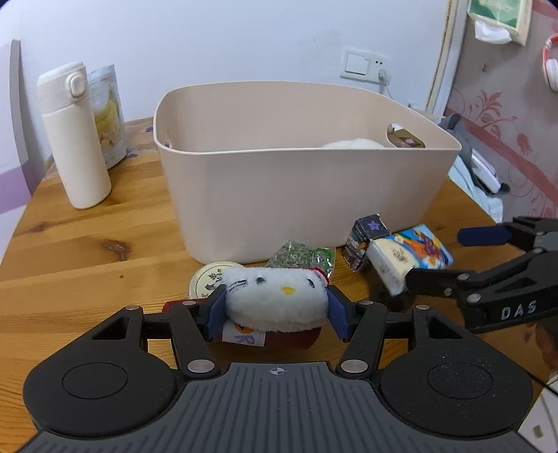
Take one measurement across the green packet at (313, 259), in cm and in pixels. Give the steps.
True size ≈ 4.8 cm
Edge pixels: (276, 253), (334, 263)
Apparent size = √((334 - 276)² + (263 - 253)²) = 59 px
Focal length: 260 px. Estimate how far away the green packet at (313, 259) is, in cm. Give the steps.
Depth = focal length · true size / apparent size = 260 · 4.8 / 59 = 21.2 cm
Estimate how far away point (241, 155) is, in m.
0.14
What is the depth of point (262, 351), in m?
0.17
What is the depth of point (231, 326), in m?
0.13
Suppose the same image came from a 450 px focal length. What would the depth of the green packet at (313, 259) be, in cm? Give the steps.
Depth = focal length · true size / apparent size = 450 · 4.8 / 59 = 36.6 cm
